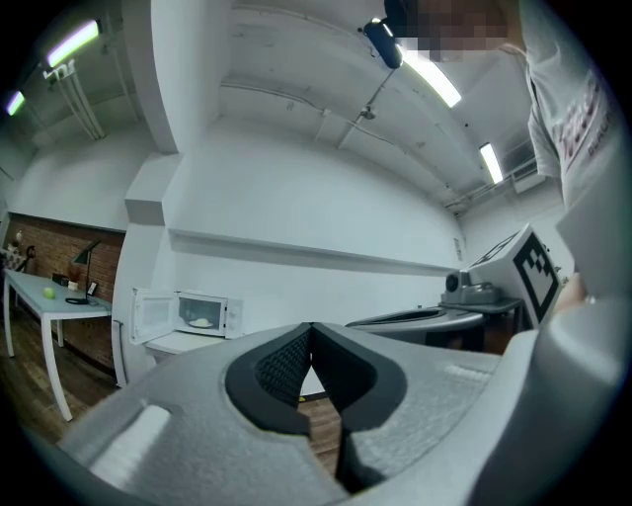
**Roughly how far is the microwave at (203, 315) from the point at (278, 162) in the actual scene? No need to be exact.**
1.6 m

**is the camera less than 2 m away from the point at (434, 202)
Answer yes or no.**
no

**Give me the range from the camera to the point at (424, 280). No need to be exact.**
2.1 m

